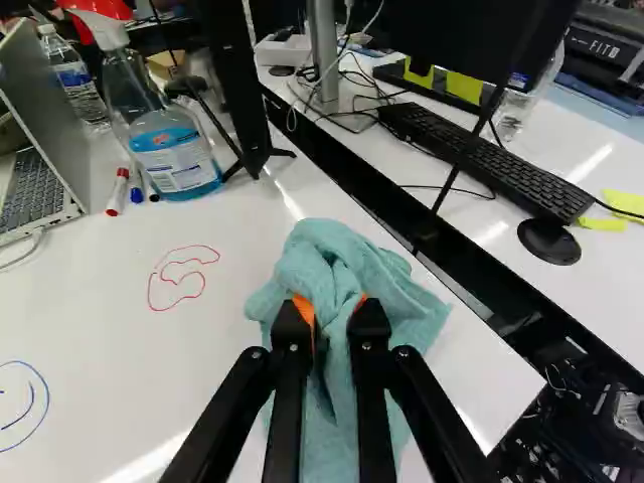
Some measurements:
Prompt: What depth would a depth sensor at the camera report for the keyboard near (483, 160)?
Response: 43.7 centimetres, roughly.

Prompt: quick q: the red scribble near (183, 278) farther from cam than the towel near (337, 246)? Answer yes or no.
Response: Yes

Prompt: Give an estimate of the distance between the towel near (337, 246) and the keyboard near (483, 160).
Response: That's roughly 42.8 centimetres.

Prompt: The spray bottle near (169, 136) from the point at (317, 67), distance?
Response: It comes to 39.5 centimetres.

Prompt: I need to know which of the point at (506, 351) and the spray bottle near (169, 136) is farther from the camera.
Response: I'd go with the spray bottle near (169, 136).

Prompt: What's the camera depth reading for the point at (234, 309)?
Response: It's about 30.6 centimetres away.

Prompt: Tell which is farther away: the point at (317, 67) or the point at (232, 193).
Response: That would be the point at (317, 67).

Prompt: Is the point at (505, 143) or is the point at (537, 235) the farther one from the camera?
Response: The point at (505, 143) is further away.

